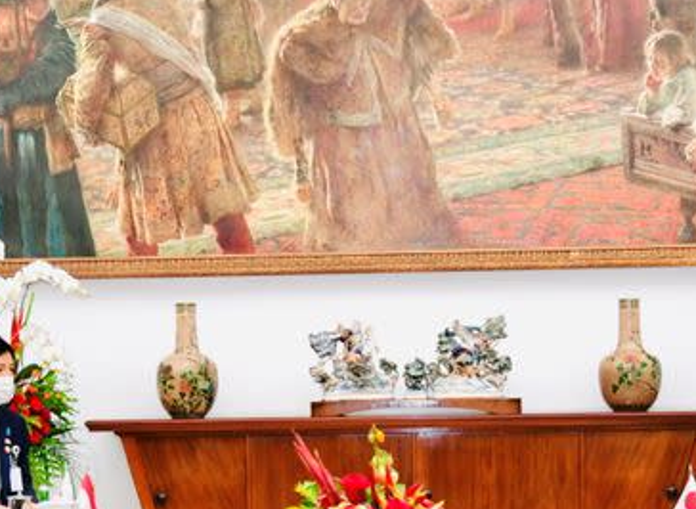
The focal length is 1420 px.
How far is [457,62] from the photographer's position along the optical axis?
7523mm

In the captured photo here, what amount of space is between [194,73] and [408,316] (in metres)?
1.73

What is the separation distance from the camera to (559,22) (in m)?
7.48

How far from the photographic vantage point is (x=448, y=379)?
7.13m

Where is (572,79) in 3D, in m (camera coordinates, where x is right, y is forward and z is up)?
(1.18, 7.45, 0.92)

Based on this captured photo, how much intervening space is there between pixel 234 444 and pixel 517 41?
257 cm

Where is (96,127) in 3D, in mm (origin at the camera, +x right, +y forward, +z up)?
(-1338, 7722, 676)

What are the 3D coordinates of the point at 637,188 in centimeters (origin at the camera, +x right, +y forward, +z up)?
(152, 739, 35)

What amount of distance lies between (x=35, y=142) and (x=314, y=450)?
7.58 ft

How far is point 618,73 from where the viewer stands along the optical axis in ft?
24.4

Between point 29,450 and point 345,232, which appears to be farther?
point 345,232

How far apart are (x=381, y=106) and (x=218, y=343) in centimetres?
154

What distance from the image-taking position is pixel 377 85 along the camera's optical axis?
24.9 feet

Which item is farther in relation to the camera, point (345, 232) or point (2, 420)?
point (345, 232)

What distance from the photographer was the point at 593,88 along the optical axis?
7.44 m

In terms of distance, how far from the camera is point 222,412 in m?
7.66

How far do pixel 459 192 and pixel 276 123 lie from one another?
1045 millimetres

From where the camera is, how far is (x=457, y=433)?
22.6ft

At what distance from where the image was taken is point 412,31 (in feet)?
24.8

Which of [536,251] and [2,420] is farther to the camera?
[536,251]

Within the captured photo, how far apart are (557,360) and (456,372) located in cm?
67
